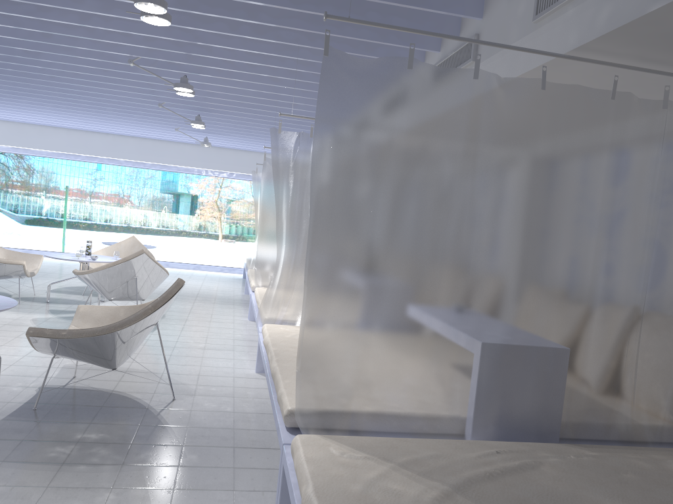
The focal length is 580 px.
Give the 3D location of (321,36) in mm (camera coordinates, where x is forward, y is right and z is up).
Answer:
(4251, -108, 1575)

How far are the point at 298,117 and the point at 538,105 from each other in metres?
2.36

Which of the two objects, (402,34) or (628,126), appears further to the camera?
(402,34)

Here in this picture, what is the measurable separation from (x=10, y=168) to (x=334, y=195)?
486 inches

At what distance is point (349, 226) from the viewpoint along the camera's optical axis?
2278 millimetres

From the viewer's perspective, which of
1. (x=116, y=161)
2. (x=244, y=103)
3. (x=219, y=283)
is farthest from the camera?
(x=116, y=161)

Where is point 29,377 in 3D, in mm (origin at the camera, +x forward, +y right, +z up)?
(3763, -1979, -808)

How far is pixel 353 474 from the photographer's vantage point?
1836 millimetres

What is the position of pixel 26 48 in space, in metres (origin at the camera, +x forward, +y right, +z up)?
(5.19, -2.76, 1.81)

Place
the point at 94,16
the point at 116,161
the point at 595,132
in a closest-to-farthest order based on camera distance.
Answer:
the point at 595,132 < the point at 94,16 < the point at 116,161

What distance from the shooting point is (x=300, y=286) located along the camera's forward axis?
4.52 m

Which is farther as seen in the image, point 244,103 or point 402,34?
point 244,103

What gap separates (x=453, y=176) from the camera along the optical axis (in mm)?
2350

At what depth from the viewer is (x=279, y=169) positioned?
4.45 m

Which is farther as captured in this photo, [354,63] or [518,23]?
[518,23]

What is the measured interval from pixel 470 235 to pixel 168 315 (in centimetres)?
472

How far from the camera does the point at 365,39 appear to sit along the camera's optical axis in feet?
13.0

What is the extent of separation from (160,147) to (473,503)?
10.5 metres

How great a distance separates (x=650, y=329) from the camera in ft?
8.42

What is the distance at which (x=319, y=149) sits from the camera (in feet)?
7.31

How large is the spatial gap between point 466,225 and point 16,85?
22.2 feet

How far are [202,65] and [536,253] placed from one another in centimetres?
375

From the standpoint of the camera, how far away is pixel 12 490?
7.59 ft
